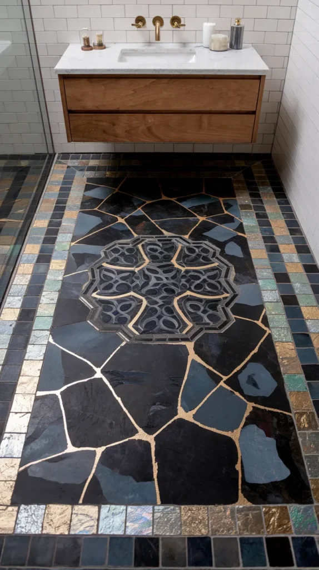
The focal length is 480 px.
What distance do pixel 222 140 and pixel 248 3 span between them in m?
1.03

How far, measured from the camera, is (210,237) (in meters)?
3.11

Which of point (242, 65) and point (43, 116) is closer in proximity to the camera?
point (242, 65)

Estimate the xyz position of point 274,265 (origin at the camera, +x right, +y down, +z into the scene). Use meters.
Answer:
(0.68, -0.11, 2.85)

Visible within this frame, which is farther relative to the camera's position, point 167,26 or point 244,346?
point 167,26

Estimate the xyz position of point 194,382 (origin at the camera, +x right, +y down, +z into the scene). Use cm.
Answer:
(16, 44, 218)

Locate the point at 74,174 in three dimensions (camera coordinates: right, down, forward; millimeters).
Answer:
(-659, -858, 3760)

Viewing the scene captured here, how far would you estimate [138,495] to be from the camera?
1.78 meters

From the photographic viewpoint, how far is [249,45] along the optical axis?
3465 millimetres

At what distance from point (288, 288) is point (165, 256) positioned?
752 millimetres

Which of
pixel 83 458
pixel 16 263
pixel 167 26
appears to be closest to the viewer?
pixel 83 458

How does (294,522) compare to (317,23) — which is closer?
(294,522)

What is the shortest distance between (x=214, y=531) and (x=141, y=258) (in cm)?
164

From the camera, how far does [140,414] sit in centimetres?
205

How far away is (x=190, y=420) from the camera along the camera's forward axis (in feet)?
6.63

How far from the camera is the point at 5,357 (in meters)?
2.29

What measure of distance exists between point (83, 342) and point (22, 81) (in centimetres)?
187

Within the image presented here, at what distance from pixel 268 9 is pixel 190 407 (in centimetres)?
287

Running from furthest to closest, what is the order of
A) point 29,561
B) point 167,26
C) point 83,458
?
point 167,26 → point 83,458 → point 29,561

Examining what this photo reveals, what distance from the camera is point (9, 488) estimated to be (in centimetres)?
180

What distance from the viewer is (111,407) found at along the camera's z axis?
2.08 metres

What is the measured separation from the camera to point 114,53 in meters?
3.30

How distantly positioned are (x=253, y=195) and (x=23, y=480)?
8.19 ft
